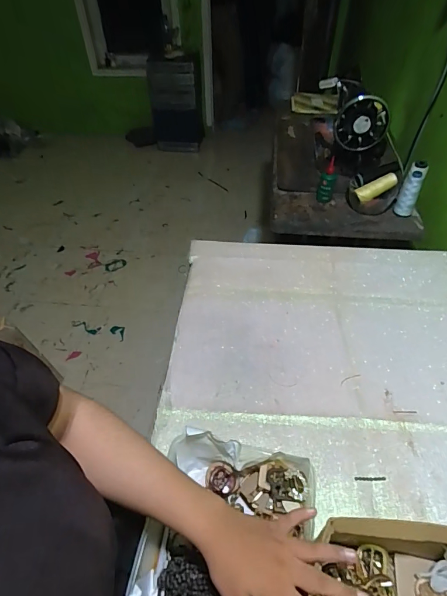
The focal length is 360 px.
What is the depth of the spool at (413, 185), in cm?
93.1
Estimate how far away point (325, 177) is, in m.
0.96
